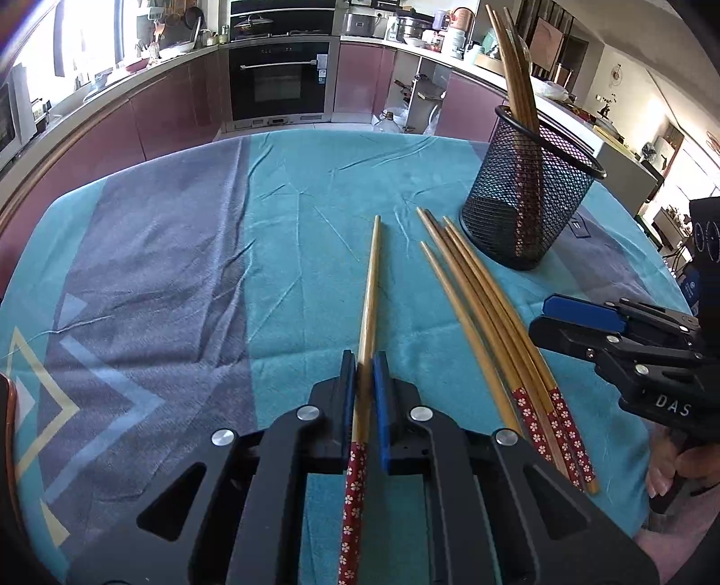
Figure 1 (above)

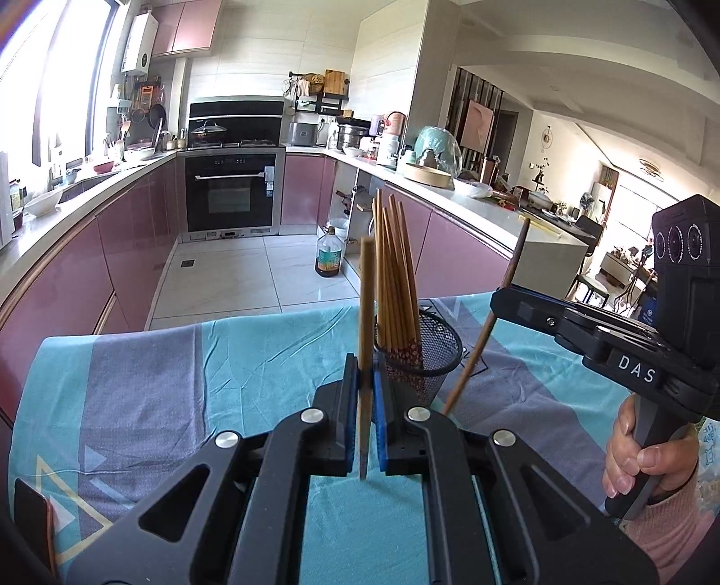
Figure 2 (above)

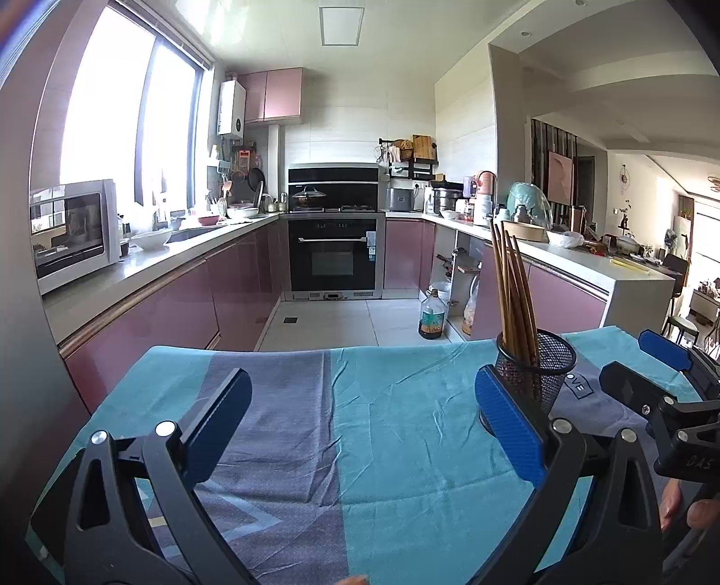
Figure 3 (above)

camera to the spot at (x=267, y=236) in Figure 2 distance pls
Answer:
232.9cm.
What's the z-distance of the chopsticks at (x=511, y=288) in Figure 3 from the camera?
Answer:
34.1cm.
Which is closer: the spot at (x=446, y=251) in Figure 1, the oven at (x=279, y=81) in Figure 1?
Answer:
The spot at (x=446, y=251) in Figure 1.
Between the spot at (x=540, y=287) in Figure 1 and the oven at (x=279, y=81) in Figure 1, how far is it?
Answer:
227.5cm.
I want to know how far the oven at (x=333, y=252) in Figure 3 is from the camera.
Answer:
241.2cm.
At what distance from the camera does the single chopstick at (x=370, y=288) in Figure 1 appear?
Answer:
15.1cm.
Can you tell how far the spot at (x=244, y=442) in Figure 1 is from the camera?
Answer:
6.6cm.
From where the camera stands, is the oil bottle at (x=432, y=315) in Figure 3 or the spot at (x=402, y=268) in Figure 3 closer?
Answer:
The oil bottle at (x=432, y=315) in Figure 3.
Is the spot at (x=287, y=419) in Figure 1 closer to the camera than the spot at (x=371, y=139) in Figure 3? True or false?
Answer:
True.
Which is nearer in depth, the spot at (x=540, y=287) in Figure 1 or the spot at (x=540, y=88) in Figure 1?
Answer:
The spot at (x=540, y=287) in Figure 1.
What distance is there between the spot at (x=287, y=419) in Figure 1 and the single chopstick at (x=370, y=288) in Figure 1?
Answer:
9.1cm.
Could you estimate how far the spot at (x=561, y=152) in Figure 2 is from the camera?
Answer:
361.6cm.
